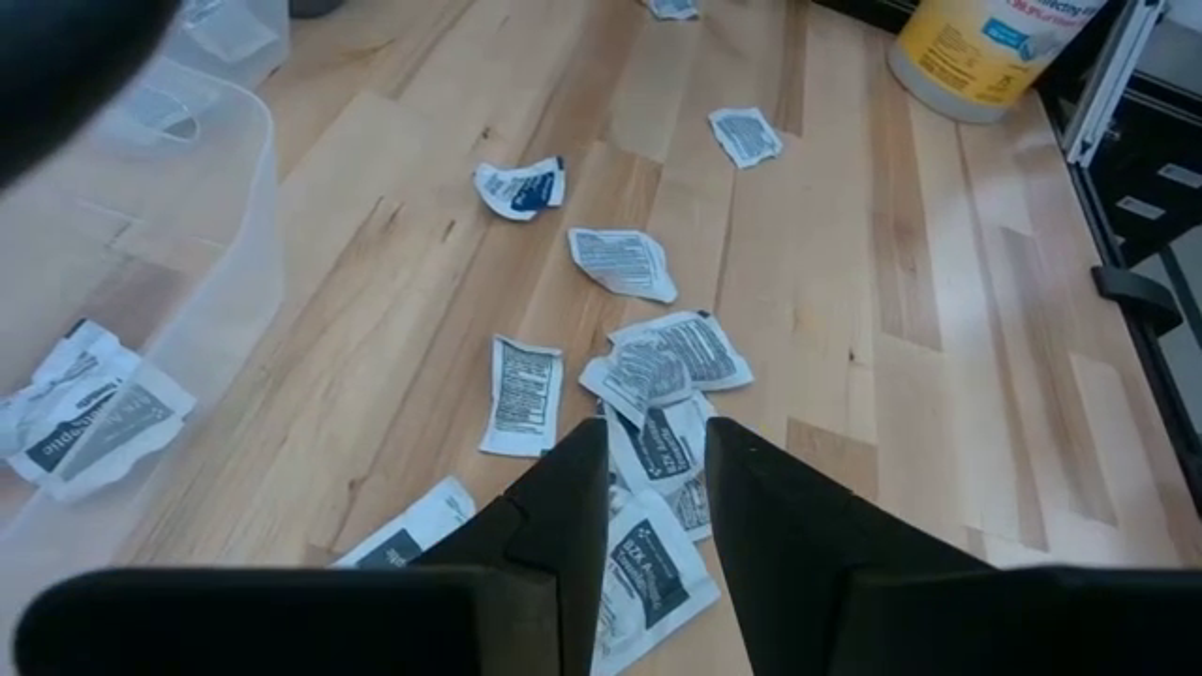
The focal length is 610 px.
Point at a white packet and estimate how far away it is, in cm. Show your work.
Location: (528, 367)
Edge pixels: (492, 394), (559, 403)
Apparent size = sqrt((559 - 492)^2 + (403 - 394)^2) = 68 px
Real size: about 2.8 cm
Distance = focal length * real size / apparent size = 610 * 2.8 / 68 = 25.1 cm
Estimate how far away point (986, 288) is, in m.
0.369
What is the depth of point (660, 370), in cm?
26.4
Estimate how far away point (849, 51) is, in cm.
50.0
